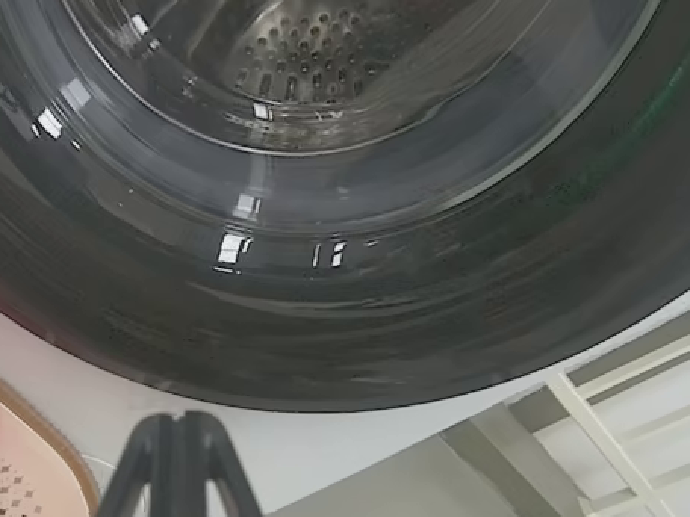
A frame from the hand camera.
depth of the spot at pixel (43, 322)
40.5 centimetres
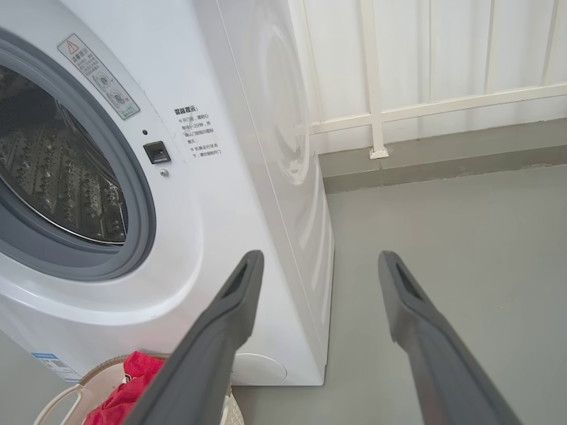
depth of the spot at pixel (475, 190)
98.1 centimetres
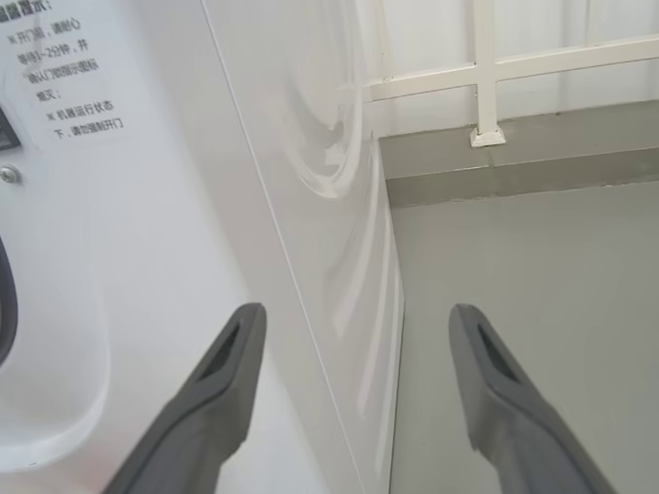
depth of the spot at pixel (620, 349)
62.4 centimetres
